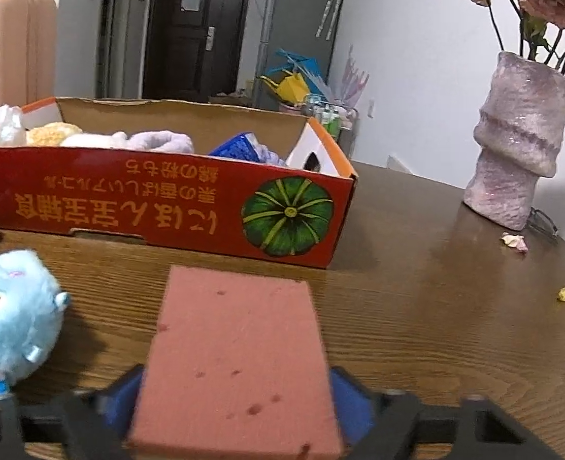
(1) Please report the distance between the lens and pixel x=442, y=321. In centimetres, please.
Solution: approximately 24 centimetres
(2) Looking at this photo, is pixel x=8, y=256 farther from the camera than pixel x=456, y=126? (yes/no)
Solution: no
(3) What's nearer the camera in this picture, pixel x=188, y=98 or pixel x=125, y=28?
Solution: pixel x=125, y=28
(4) camera distance: pixel x=389, y=28 less than pixel x=253, y=171? (yes/no)
Solution: no
